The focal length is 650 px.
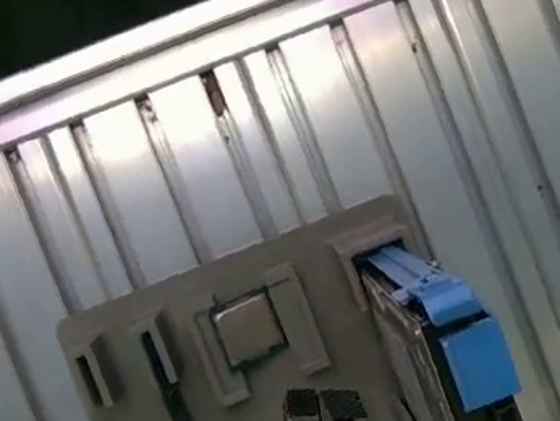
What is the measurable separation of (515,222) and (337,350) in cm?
12.8

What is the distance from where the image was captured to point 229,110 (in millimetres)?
367

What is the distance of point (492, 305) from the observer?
37.9 cm

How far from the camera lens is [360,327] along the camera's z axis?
36.7cm

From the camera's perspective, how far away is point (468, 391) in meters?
0.215

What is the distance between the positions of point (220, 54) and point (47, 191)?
12.6 centimetres

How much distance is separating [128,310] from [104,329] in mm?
17

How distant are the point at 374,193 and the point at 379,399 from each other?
117 millimetres

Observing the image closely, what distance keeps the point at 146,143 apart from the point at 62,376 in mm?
142

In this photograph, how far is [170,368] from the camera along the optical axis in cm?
34.3

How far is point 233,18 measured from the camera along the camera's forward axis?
0.365 metres

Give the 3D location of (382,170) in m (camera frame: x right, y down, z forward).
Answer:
(0.059, -0.023, 0.372)

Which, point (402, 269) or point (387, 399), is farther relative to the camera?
point (387, 399)

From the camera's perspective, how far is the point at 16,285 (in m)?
0.368

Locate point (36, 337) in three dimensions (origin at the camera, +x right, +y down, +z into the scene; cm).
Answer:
(-13.9, 7.3, 37.1)

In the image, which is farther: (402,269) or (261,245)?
(261,245)

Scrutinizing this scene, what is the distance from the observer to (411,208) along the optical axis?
37.7 cm

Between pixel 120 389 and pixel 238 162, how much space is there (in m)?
0.143

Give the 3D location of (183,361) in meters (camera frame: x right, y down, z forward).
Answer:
(-0.054, 0.084, 0.364)

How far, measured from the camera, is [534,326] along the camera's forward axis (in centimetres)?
38.1
